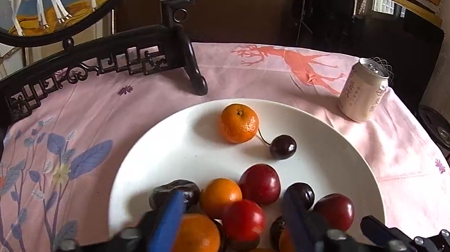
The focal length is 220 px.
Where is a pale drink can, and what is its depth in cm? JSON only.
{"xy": [365, 90], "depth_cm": 27.3}
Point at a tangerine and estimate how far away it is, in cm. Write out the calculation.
Position in the image: (239, 123)
Opposite edges: (238, 103), (238, 144)
Apparent size = 144 − 103 = 41 px
Real size ≈ 4.5 cm
Depth = focal length × real size / apparent size = 220 × 4.5 / 41 = 24.1 cm
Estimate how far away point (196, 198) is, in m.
0.173
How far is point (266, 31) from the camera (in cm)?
93.4
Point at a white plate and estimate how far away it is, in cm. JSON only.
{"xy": [175, 142], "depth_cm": 23.4}
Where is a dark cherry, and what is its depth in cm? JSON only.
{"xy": [283, 146], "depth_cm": 22.8}
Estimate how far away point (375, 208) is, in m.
0.176
